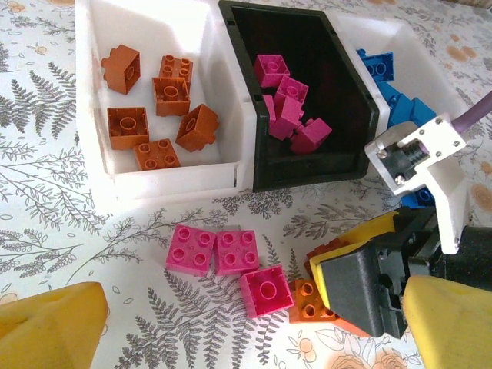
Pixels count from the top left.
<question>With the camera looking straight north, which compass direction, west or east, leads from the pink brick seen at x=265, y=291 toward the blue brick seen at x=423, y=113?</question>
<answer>East.</answer>
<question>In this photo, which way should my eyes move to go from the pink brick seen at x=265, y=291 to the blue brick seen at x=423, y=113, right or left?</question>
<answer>Right.</answer>
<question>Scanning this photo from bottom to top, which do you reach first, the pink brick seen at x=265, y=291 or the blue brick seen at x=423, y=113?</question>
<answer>The pink brick.</answer>
